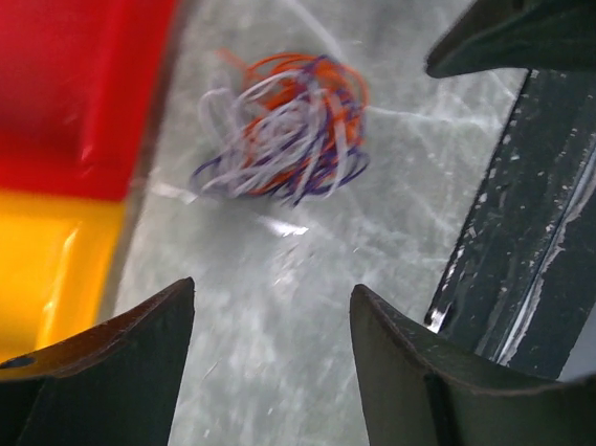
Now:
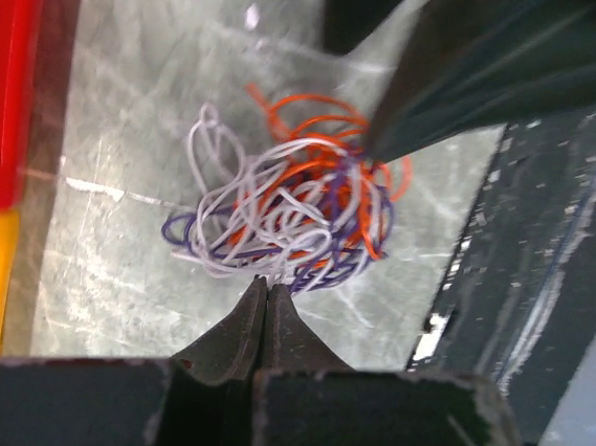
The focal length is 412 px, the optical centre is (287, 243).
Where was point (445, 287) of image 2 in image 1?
[443, 287]
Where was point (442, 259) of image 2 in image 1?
[441, 263]
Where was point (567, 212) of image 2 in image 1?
[547, 229]
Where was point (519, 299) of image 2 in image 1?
[507, 303]
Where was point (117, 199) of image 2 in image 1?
[191, 201]
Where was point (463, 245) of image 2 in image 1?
[458, 253]
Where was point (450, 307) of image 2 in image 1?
[448, 304]
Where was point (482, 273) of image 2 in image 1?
[474, 278]
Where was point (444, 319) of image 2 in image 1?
[443, 315]
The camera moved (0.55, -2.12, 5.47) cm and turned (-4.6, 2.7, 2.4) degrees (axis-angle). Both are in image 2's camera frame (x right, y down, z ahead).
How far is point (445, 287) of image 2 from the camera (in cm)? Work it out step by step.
In image 1: (443, 287)
Lens distortion: small
Without the rotation = (443, 287) rotated by (4.6, -2.7, -2.4) degrees = (421, 247)
Disparity in y = 247 - 287 = -40 px
Pixels from centre = 247 - 243 = 4 px
Depth = (focal length · move down - pixels from centre · move ahead) / disparity = (412 · (-2.12) - 4 · 5.47) / (-40) = (-873.44 - 21.88) / (-40) = -895.32 / (-40) = 22.4 cm
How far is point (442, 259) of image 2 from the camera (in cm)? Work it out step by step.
In image 1: (441, 263)
Lens distortion: small
Without the rotation = (441, 263) rotated by (4.6, -2.7, -2.4) degrees = (419, 224)
Disparity in y = 224 - 259 = -35 px
Pixels from centre = 224 - 243 = -19 px
Depth = (focal length · move down - pixels from centre · move ahead) / disparity = (412 · (-2.12) - (-19) · 5.47) / (-35) = (-873.44 - (-103.93)) / (-35) = -769.51 / (-35) = 22.0 cm
